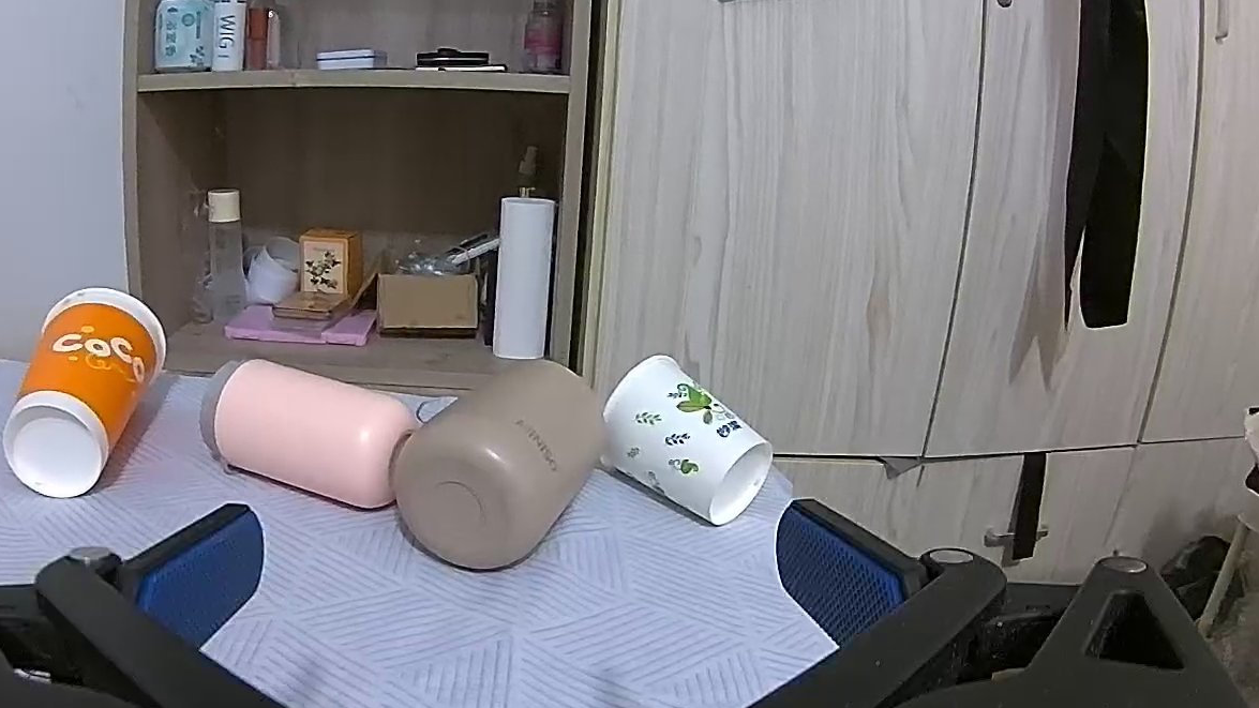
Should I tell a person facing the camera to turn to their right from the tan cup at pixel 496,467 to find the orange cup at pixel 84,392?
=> Yes.
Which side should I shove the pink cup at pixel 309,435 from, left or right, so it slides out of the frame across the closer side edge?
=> Right.
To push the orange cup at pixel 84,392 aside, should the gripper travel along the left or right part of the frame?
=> Left.
